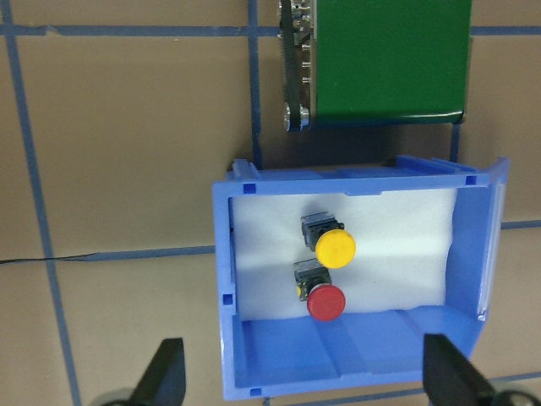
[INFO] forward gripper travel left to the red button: 9.5 in
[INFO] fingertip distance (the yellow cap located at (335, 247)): 9.0 in
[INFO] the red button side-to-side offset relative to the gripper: Right: 1.7 in
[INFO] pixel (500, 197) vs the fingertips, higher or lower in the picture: Higher
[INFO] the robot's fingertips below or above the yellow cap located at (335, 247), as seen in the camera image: Below
